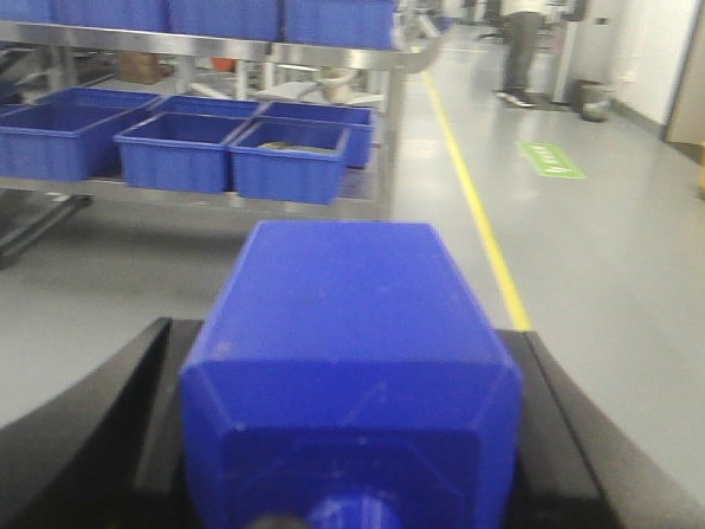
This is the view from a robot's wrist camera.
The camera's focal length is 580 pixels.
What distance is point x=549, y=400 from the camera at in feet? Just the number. 0.3
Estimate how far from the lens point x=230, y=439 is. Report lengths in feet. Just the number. 0.2
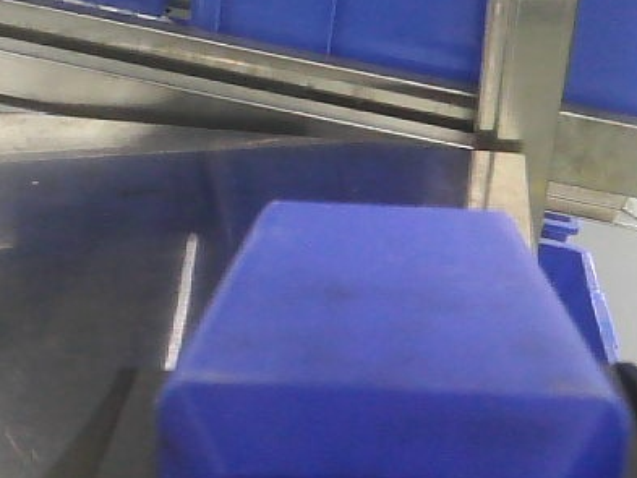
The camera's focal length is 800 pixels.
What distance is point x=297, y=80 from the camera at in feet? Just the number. 2.3
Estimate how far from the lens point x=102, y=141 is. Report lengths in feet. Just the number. 2.1
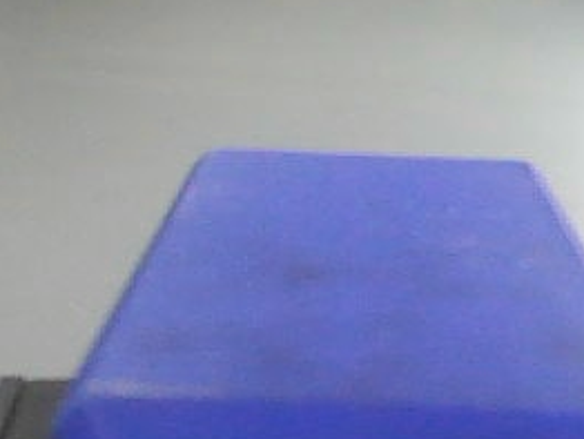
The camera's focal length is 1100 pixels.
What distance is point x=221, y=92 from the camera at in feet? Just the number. 7.6
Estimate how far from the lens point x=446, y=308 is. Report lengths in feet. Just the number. 0.3
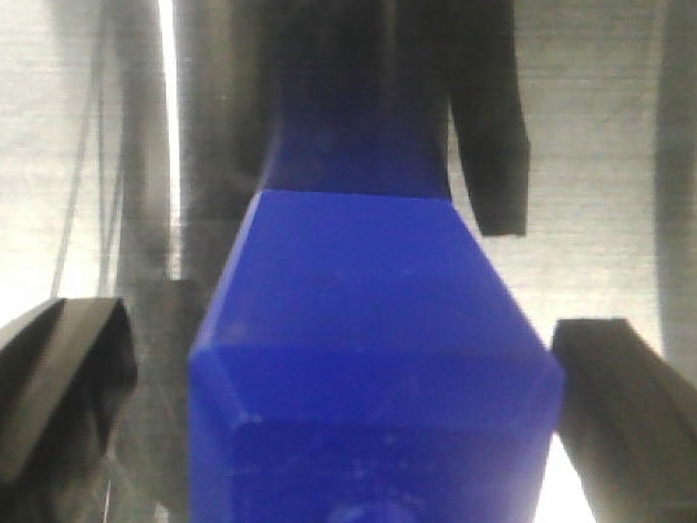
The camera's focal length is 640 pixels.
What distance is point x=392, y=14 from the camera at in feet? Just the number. 0.4
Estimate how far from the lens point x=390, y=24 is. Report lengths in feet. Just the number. 0.4
